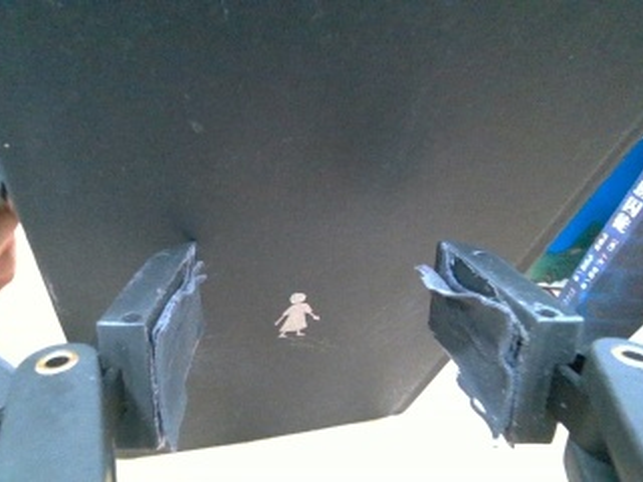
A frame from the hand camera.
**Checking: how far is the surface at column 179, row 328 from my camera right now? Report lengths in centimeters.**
Approx. 7.5 centimeters.

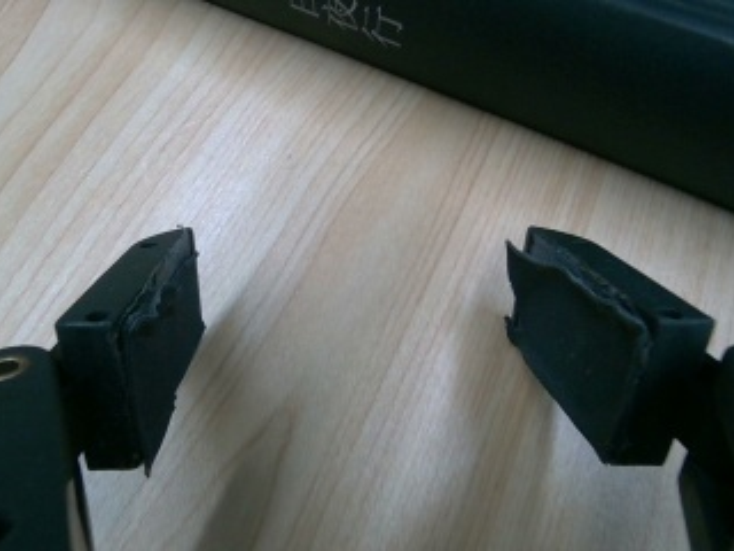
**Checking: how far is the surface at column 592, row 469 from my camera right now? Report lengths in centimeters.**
Approx. 9.7 centimeters.

